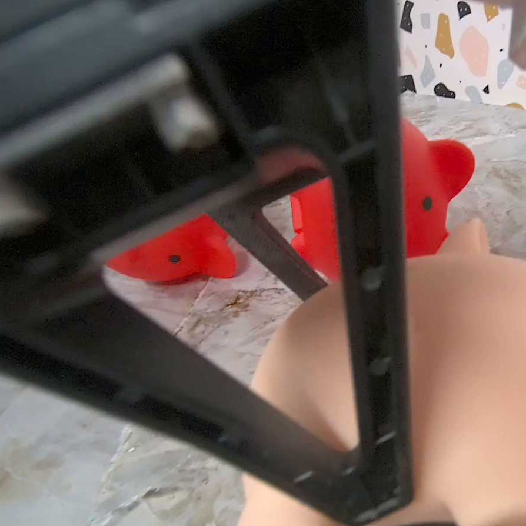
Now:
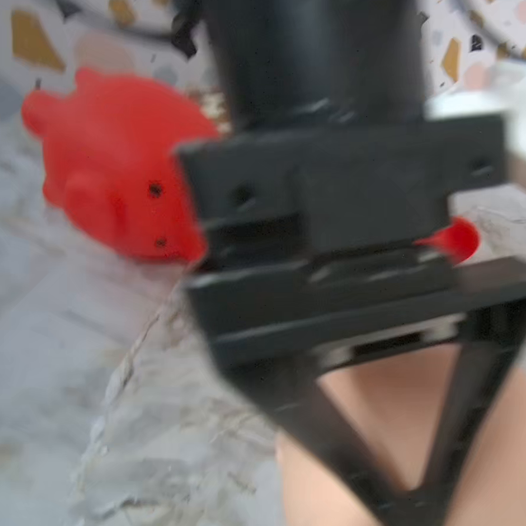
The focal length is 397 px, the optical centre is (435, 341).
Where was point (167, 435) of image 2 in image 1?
hidden
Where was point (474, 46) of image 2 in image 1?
[462, 12]
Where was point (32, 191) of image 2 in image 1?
hidden
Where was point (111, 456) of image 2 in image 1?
[137, 454]
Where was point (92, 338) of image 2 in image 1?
hidden
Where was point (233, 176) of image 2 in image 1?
moved
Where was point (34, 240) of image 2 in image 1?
hidden
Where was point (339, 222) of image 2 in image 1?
moved
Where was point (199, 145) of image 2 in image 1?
moved
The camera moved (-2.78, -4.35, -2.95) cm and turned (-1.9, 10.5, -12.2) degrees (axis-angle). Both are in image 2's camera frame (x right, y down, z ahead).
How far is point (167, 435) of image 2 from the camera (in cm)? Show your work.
In image 1: hidden, so can't triangulate
Depth ≈ 20.9 cm
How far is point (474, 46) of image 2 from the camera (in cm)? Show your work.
In image 1: (462, 12)
Lens distortion: small, but non-square pixels can throw off triangulation
Depth ≈ 59.5 cm
